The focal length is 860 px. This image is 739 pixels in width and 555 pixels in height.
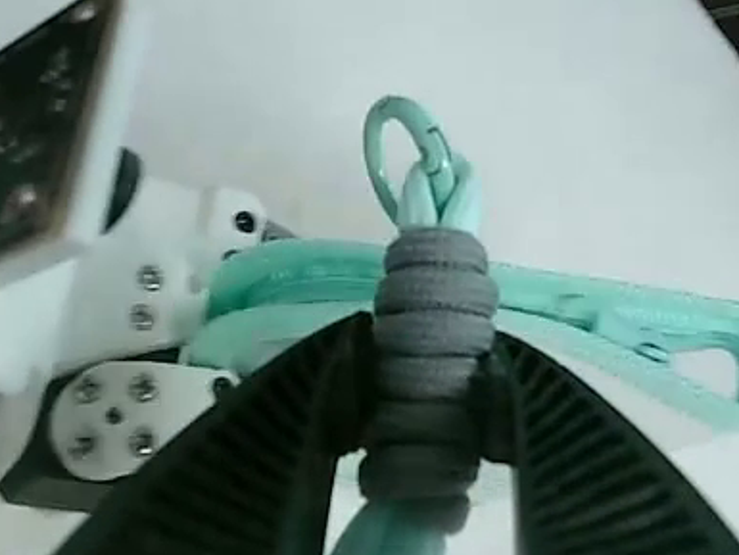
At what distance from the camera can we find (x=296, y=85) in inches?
17.26

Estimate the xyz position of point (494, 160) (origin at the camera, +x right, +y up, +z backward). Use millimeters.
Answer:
(67, 63, -462)

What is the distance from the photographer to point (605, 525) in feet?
0.303

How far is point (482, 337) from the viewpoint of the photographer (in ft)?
0.421

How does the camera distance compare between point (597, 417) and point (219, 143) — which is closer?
point (597, 417)

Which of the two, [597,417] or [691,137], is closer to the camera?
[597,417]

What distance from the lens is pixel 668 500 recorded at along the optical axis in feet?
0.313

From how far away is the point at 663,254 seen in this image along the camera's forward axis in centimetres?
46.9

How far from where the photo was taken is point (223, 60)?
0.431 m

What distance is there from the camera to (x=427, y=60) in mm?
474

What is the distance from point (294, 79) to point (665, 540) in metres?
0.379

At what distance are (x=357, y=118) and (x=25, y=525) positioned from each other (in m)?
0.232

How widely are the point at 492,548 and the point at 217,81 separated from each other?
25.2 centimetres

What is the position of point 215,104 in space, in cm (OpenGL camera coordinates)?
(-7.3, 8.3, -41.8)

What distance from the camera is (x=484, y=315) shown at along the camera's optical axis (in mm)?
131

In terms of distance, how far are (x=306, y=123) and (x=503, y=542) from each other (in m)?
0.217
